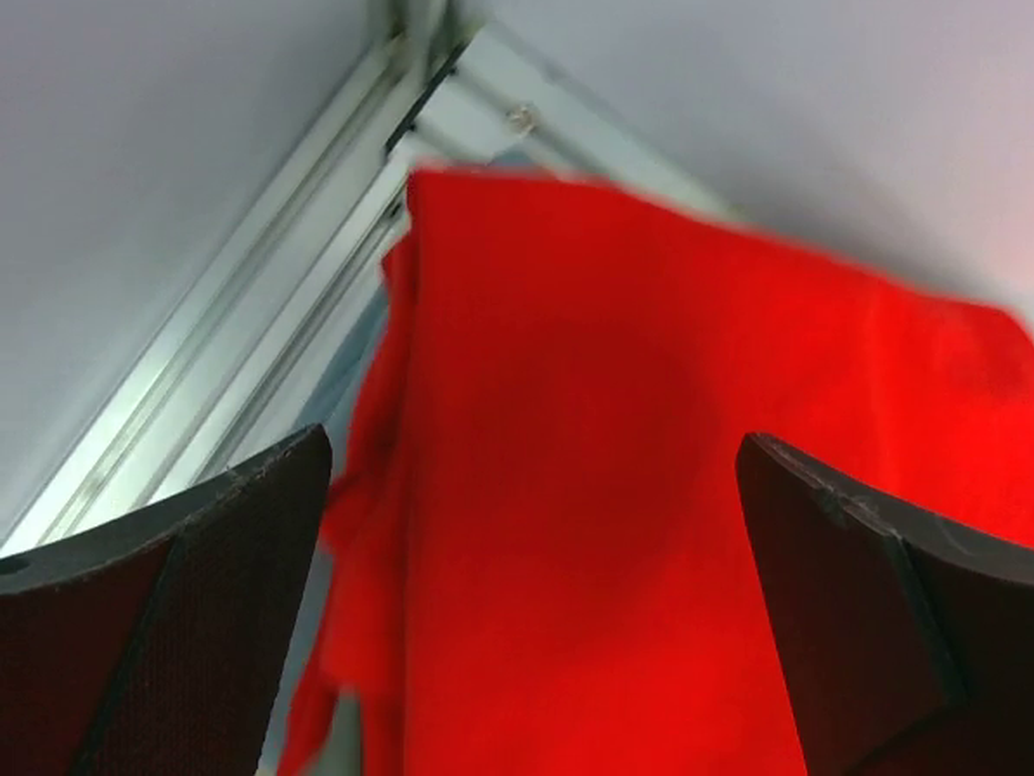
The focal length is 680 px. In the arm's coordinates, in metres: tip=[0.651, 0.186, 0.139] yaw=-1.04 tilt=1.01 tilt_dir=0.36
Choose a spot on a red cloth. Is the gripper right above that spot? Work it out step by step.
Red cloth: at (544, 607)
Going straight down, the gripper lands at: (511, 446)
Gap right in the picture ≈ 0.008 m
Gap up in the picture ≈ -0.040 m
Picture right, in the arm's axes = (cos(yaw), sin(yaw)) = (cos(-1.04), sin(-1.04)) = (0.506, -0.862)
Picture up, in the arm's axes = (-sin(yaw), cos(yaw)) = (0.862, 0.506)
Move = gap right × picture right + gap up × picture up = 0.008 × (0.506, -0.862) + (-0.040) × (0.862, 0.506) = (-0.030, -0.027) m
Target = tip + move = (0.651, 0.186) + (-0.030, -0.027) = (0.621, 0.159) m
Distance to move = √((-0.030)² + (-0.027)²) = 0.040 m
Lined up (within 0.02 m)? 0.040 ≥ 0.02, so no
